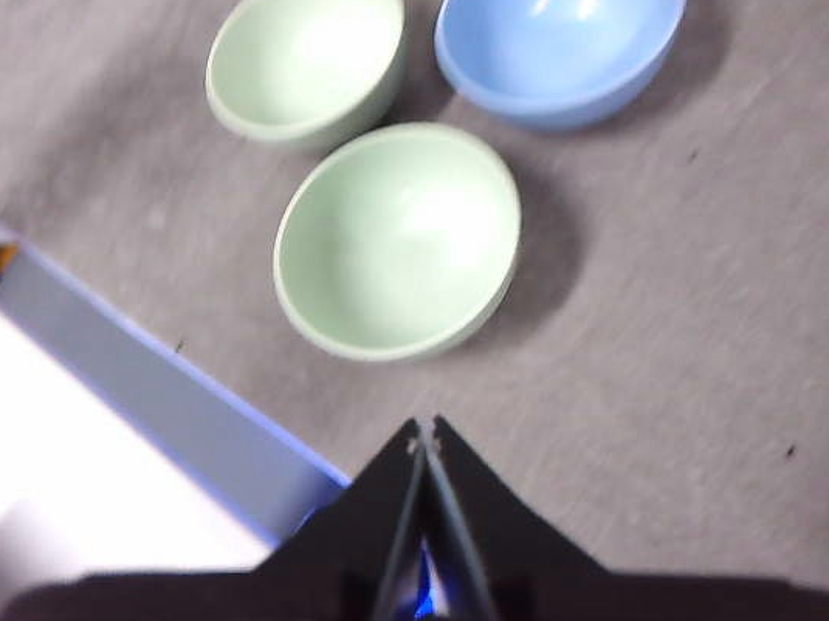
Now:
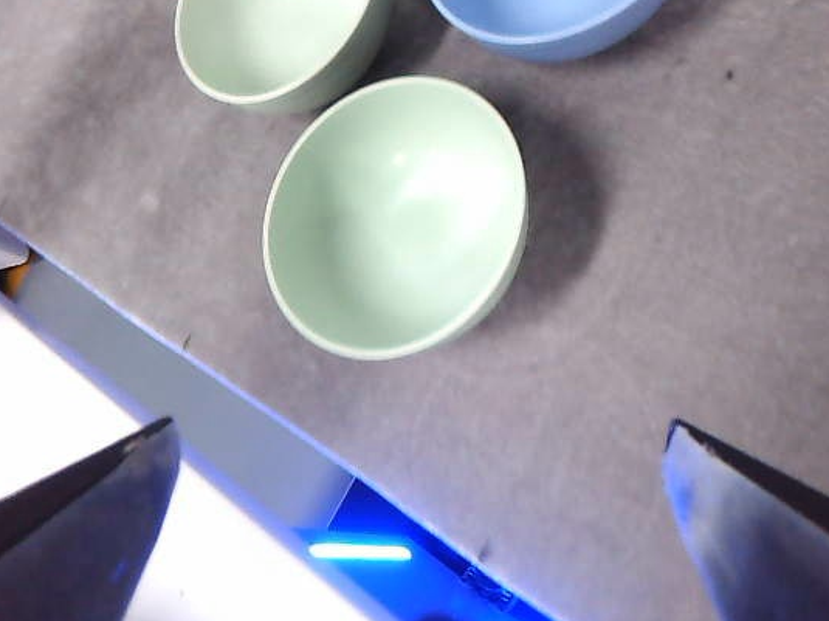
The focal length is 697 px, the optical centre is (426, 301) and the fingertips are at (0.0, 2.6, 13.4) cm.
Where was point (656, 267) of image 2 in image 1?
[624, 306]
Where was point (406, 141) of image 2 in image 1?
[412, 181]
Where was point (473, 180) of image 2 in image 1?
[468, 221]
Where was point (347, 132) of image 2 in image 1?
[359, 168]
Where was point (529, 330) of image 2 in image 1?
[509, 353]
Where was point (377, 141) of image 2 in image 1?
[385, 179]
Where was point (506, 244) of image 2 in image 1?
[496, 275]
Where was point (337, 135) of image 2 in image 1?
[349, 170]
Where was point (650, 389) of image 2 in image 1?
[614, 410]
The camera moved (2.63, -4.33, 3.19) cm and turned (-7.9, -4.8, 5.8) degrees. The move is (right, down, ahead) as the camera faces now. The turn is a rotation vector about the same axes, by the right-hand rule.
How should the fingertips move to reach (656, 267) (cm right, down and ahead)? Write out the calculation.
In image 1: (624, 306)
Lens distortion: small
Without the rotation = (624, 306) rotated by (7.9, 4.8, -5.8) degrees = (686, 184)
Shift in y = 184 - 267 = -83 px
Pixels from centre = 184 - 301 = -117 px
Depth = (focal length * move down - pixels from centre * move ahead) / shift = (697 * (-4.33) - (-117) * 3.19) / (-83) = (-3018.01 - (-373.23)) / (-83) = -2644.78 / (-83) = 31.9 cm
Right of the camera = (x - centre x) * depth / focal length = (656 - 426) * 31.9 / 697 = 10.5 cm
Down from the camera = (y - centre y) * depth / focal length = (267 - 301) * 31.9 / 697 = -1.6 cm
Offset = (right, down, depth) - fingertips = (10.5, -1.6, 31.9) - (0.0, 2.6, 13.4) = (10.5, -4.2, 18.5) cm
If I closed now, would that point be between the fingertips? no
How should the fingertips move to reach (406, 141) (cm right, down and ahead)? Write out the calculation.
In image 1: (412, 181)
Lens distortion: small
Without the rotation = (412, 181) rotated by (7.9, 4.8, -5.8) degrees = (453, 78)
Shift in y = 78 - 141 = -63 px
Pixels from centre = 78 - 301 = -223 px
Depth = (focal length * move down - pixels from centre * move ahead) / shift = (697 * (-4.33) - (-223) * 3.19) / (-63) = (-3018.01 - (-711.37)) / (-63) = -2306.64 / (-63) = 36.6 cm
Right of the camera = (x - centre x) * depth / focal length = (406 - 426) * 36.6 / 697 = -1.1 cm
Down from the camera = (y - centre y) * depth / focal length = (141 - 301) * 36.6 / 697 = -8.4 cm
Offset = (right, down, depth) - fingertips = (-1.1, -8.4, 36.6) - (0.0, 2.6, 13.4) = (-1.1, -11.0, 23.2) cm
If I closed now, would that point be between the fingertips? no
